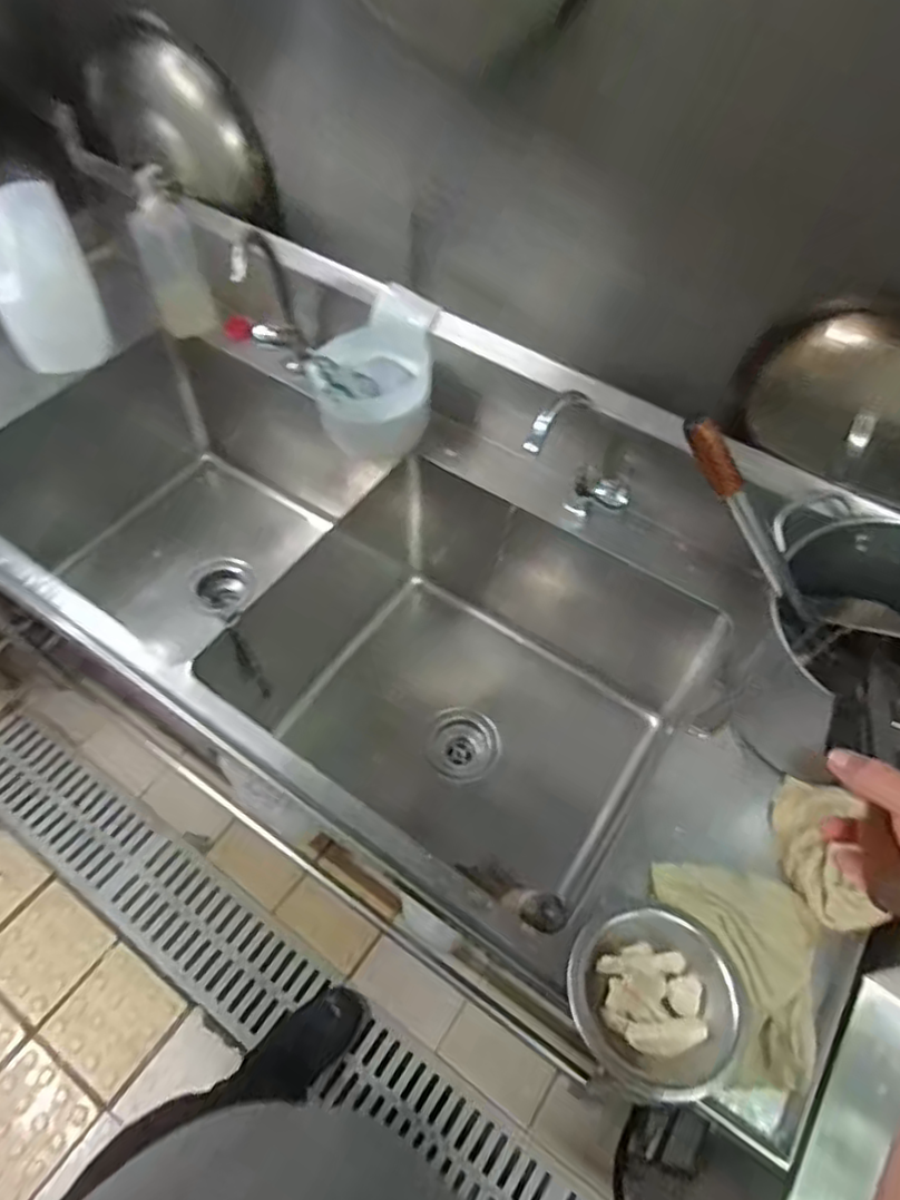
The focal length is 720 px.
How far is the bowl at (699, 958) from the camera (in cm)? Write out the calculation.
Edge pixels: (652, 906), (652, 1104)
Real size: about 17.6 cm
Apparent size = 1104 - 906 = 198 px
Distance from the camera = focal length * real size / apparent size = 720 * 17.6 / 198 = 64.0 cm
